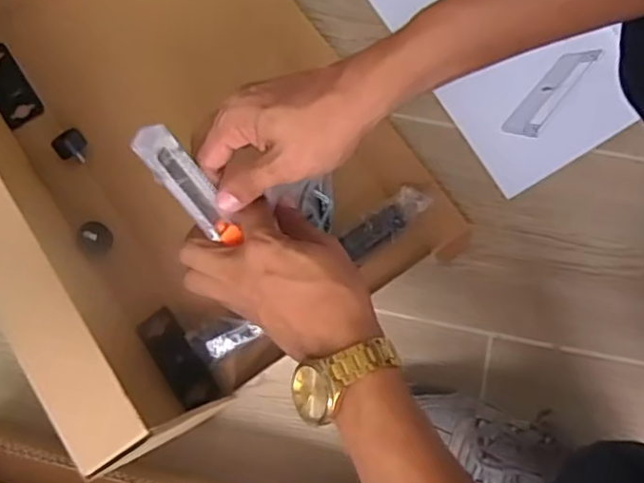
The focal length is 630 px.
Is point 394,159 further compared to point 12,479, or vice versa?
point 394,159

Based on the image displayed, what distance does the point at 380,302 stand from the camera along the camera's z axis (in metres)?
0.595

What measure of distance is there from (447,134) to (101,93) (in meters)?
0.355

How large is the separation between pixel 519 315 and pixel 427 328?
87mm

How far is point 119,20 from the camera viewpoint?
0.638 metres

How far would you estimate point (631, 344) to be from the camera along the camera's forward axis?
59.6cm

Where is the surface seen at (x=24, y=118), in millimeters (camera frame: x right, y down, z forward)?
(-302, -125, 620)

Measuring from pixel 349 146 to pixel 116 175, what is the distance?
12.85 inches

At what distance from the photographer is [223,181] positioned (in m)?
0.407

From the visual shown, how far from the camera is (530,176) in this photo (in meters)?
0.637

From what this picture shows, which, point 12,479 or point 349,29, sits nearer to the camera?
point 12,479

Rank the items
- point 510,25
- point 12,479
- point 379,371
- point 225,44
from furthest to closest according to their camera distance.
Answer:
point 225,44, point 12,479, point 379,371, point 510,25

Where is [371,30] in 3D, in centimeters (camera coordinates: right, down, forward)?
(5.2, -22.1, 65.9)

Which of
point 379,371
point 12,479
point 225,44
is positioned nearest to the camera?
point 379,371

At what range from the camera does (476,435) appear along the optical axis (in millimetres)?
509

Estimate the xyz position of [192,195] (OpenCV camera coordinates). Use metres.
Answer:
(-0.084, -0.030, 0.400)

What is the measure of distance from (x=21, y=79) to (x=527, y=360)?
1.874 feet

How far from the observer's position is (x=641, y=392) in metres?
0.589

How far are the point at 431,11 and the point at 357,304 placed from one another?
176 millimetres

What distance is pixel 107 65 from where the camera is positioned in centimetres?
63.3

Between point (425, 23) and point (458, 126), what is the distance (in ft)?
0.986

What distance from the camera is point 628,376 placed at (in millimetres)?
590

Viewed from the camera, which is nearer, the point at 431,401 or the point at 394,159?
the point at 431,401
